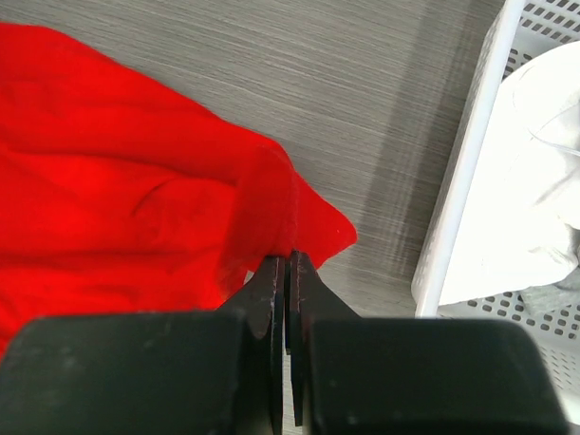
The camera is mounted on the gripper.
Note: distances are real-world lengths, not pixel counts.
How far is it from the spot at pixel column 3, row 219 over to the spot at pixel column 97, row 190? I get 8 cm.
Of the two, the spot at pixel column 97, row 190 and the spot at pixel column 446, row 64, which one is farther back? The spot at pixel column 446, row 64, it's more distant.
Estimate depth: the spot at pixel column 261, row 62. The depth is 34 cm.
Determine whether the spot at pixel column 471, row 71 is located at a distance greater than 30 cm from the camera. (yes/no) Yes.
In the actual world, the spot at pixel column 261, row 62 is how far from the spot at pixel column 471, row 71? 20 cm or so.
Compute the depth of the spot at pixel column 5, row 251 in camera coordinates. Its depth is about 30 cm.
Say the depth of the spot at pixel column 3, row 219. It's about 30 cm away.
